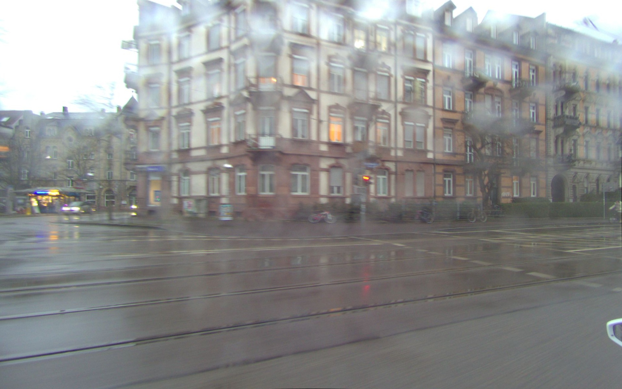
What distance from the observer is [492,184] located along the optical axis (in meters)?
30.5

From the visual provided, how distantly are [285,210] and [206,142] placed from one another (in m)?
8.84

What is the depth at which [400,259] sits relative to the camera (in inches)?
325

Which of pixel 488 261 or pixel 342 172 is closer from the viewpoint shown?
pixel 488 261

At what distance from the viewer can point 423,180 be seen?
2669cm

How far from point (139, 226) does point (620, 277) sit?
21.2m

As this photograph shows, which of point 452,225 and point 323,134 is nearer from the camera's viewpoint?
point 452,225

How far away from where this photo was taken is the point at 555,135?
33650 mm

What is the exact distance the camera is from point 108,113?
24682 mm

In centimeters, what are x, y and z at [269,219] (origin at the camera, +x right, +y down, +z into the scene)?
(-298, 149, 2148)

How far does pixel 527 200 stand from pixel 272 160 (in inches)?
891

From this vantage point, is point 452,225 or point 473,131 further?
point 473,131

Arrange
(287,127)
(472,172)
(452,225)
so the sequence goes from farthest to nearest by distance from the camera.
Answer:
(472,172) > (287,127) > (452,225)

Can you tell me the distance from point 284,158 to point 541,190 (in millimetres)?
27465

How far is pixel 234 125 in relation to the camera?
915 inches

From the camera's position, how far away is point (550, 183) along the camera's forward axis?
117 ft

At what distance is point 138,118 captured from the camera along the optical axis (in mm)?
27474

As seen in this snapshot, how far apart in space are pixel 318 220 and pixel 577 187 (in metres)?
32.3

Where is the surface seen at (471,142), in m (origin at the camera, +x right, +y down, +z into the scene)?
(12.06, -3.99, 24.38)

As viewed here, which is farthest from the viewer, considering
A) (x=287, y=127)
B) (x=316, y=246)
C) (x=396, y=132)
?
(x=396, y=132)

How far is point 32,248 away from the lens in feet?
34.5

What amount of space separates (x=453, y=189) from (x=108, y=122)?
2874 centimetres

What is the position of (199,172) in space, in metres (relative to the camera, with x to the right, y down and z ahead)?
(-9.14, -1.82, 25.46)
